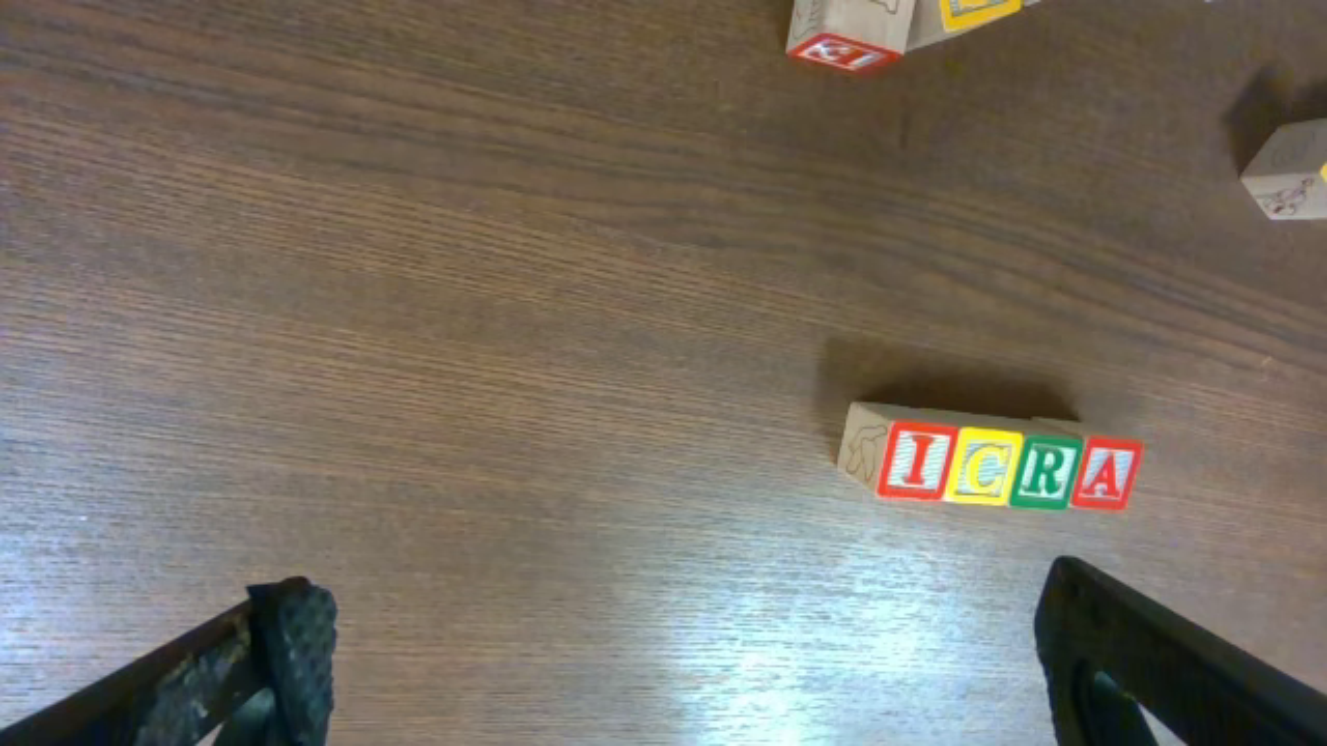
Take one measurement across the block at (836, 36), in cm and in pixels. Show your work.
Actual size ~ 3.9 cm
Edges: (788, 36), (907, 36)
Apparent size = 907 - 788 = 119 px
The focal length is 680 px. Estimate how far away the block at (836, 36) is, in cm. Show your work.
Depth = focal length * actual size / apparent size = 680 * 3.9 / 119 = 22.3 cm
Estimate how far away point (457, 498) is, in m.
0.240
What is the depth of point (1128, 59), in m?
0.272
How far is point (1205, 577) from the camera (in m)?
0.345
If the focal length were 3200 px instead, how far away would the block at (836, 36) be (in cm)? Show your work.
Depth = focal length * actual size / apparent size = 3200 * 3.9 / 119 = 104.9 cm
